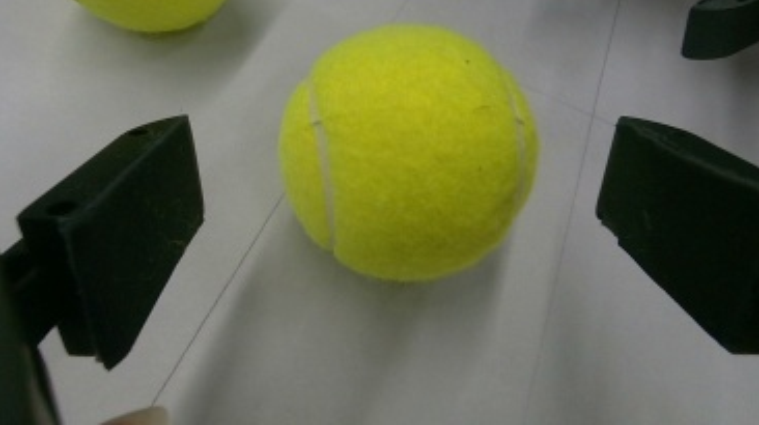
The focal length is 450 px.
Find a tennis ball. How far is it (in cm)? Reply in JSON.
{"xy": [409, 142], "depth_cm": 9.0}
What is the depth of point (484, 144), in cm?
9.3
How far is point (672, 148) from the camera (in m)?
0.076
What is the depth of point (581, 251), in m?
0.154
